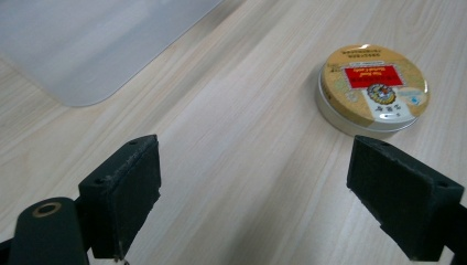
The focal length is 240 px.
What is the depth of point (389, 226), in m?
0.075
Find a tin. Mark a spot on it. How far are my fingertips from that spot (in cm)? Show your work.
Where the fingertips would meet: at (253, 148), depth ≈ 11.4 cm
Tin: at (372, 89), depth ≈ 15.7 cm
Forward = object depth - fingertip depth = 15.7 - 11.4 = 4.3 cm
Right of the fingertips ≈ 8.2 cm
Down from the fingertips ≈ -3.6 cm
Straight-line distance = sqrt(forward^2 + right^2 + down^2) = sqrt(4.3^2 + 8.2^2 + (-3.6)^2) = 9.9 cm
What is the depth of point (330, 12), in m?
0.232
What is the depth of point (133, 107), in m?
0.177
